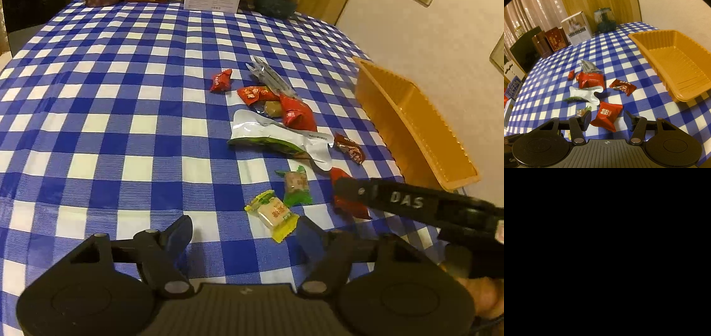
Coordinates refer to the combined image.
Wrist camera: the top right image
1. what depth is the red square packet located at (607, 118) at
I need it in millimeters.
160 millimeters
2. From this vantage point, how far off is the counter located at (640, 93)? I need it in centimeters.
20.6 centimeters
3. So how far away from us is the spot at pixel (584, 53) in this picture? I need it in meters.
0.415 meters
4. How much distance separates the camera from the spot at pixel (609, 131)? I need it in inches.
6.7 inches
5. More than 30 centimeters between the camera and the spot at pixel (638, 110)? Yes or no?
no
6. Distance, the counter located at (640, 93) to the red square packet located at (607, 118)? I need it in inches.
3.7 inches
